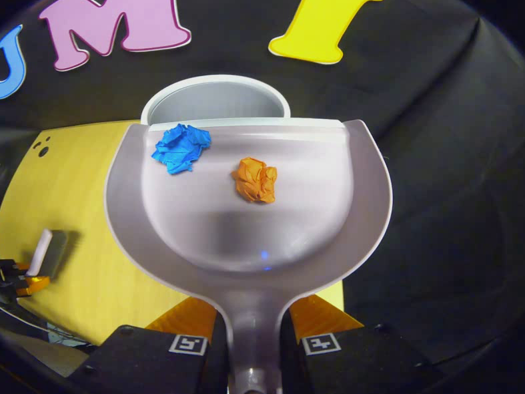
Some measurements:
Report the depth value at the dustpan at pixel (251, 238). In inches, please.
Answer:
about 6.3 inches
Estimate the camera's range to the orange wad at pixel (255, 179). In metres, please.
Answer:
about 0.165 metres
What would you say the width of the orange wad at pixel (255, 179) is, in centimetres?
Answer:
about 3.2 centimetres
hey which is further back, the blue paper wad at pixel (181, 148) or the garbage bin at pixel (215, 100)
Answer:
the garbage bin
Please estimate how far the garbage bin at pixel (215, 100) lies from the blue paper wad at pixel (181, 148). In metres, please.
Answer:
about 0.264 metres
